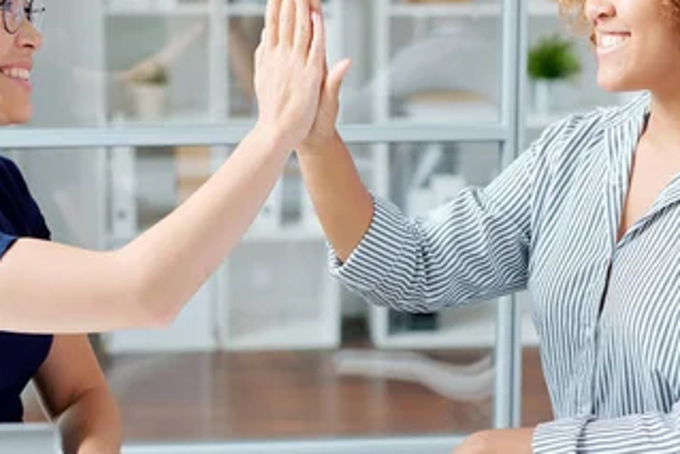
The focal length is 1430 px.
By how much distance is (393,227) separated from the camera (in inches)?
78.8

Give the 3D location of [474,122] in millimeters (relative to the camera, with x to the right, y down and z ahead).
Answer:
(295, -230, 3159)

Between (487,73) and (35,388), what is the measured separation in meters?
1.60

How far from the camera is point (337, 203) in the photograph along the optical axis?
1.95 m

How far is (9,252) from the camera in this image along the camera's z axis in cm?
147

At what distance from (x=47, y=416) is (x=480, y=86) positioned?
162cm

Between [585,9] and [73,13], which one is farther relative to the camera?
[73,13]

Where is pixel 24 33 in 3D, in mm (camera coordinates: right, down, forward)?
(-387, -238, 1733)

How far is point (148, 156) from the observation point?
3.17 meters

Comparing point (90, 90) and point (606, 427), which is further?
point (90, 90)

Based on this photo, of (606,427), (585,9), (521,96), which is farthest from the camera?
(521,96)

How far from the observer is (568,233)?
1958 mm

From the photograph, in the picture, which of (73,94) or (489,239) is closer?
(489,239)

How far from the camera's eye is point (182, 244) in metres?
1.45

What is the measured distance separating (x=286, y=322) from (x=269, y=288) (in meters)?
0.09

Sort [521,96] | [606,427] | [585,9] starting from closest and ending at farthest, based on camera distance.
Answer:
[606,427], [585,9], [521,96]

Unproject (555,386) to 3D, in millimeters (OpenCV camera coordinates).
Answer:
(299, 223, 2002)

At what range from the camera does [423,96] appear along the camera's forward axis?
323cm

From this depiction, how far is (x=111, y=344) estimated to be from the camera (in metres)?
3.29

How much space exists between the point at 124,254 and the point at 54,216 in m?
1.77

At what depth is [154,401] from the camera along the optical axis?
3295 millimetres

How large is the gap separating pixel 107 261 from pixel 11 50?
395 millimetres

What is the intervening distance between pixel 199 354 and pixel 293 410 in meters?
0.25
